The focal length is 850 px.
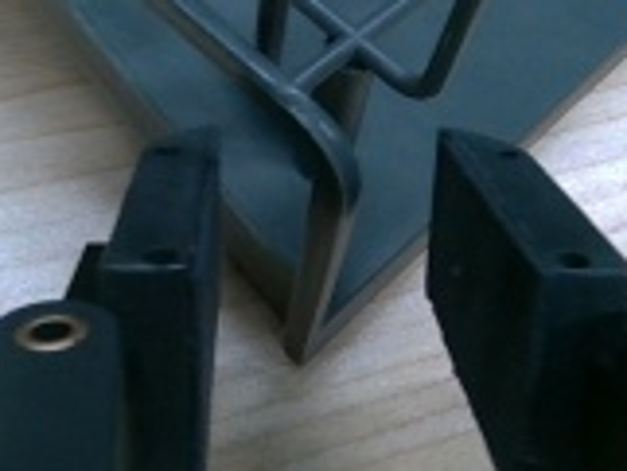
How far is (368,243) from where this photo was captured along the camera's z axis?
0.11 metres

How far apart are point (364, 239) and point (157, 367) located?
45 mm

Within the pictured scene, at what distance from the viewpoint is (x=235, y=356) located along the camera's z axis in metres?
0.13

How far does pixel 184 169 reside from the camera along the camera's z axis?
8.7 cm

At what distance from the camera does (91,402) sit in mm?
60

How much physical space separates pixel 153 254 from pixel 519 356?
34 mm

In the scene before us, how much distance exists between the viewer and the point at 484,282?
86 millimetres

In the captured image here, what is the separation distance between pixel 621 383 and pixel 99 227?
0.294 feet

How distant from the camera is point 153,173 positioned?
0.09 m

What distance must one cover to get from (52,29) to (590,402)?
0.384 ft

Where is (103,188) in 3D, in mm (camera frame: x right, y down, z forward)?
(-36, -8, 141)

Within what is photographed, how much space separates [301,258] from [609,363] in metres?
0.03

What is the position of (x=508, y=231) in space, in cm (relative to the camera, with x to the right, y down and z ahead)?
(1.8, -0.1, 8.0)

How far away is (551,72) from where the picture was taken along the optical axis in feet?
0.45

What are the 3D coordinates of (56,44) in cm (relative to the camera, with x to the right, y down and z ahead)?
(-4.8, -3.5, 15.1)

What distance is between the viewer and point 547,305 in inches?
2.92

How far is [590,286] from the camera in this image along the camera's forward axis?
7.4 centimetres
